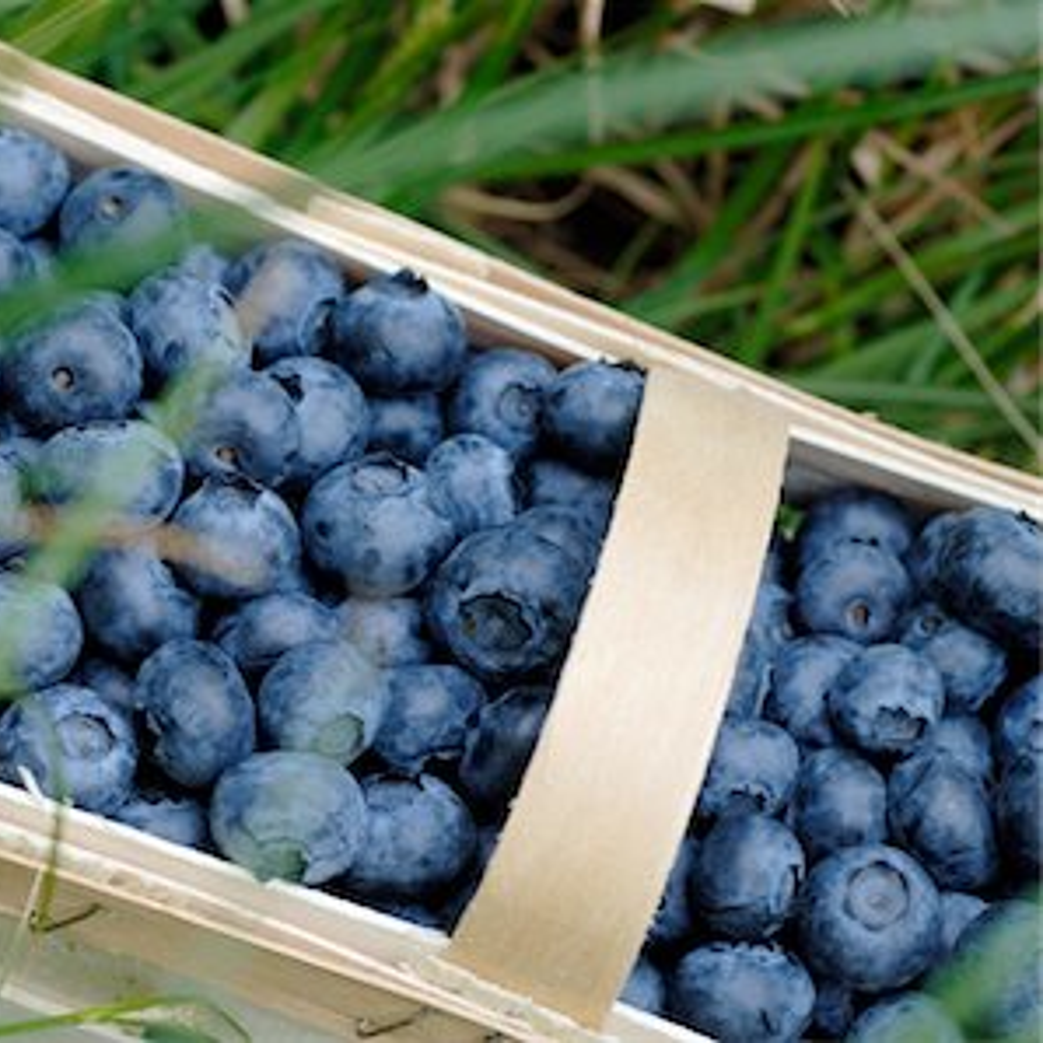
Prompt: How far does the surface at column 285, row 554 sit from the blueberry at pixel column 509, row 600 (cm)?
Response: 2.3

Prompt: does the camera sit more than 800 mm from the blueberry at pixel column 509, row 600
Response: no

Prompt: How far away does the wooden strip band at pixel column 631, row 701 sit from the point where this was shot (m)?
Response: 0.377

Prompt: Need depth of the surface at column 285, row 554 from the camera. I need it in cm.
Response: 39.5

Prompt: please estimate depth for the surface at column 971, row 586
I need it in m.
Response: 0.414

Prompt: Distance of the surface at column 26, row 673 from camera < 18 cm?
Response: no

